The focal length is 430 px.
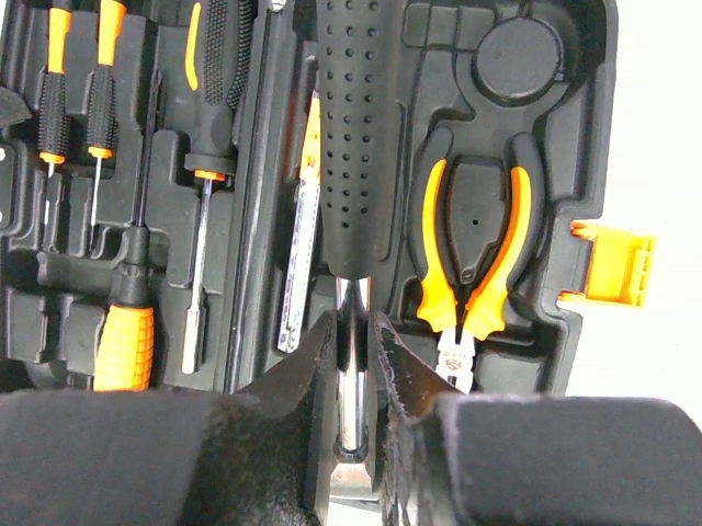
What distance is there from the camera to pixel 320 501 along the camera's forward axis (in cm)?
8.5

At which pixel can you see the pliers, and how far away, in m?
(497, 294), 0.189 m

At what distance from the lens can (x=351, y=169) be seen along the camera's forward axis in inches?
3.97

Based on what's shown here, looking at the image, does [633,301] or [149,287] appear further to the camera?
[149,287]

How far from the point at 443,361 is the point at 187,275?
5.26 inches

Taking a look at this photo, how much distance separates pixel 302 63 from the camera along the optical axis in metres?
0.195

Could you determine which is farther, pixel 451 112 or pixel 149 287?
pixel 149 287

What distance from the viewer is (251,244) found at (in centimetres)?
20.3

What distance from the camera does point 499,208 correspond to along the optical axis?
193 millimetres

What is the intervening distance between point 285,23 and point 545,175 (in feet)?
0.438

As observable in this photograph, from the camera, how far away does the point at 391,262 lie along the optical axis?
21.6cm

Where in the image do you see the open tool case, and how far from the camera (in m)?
(548, 164), 0.182 m

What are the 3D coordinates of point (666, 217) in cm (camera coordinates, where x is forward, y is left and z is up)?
(20.1, -14.8, 2.4)

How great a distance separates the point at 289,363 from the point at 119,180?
177mm

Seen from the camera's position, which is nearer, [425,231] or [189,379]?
[425,231]

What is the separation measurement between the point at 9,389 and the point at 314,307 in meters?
0.187

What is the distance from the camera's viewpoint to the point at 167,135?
0.214 meters

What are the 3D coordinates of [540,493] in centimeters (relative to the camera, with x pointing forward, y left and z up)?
(2.9, -1.3, -1.6)

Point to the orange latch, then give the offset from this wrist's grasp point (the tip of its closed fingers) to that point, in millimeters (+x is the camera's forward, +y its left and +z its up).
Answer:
(614, 263), offset (53, -124, 21)

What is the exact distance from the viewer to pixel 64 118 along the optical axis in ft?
0.742
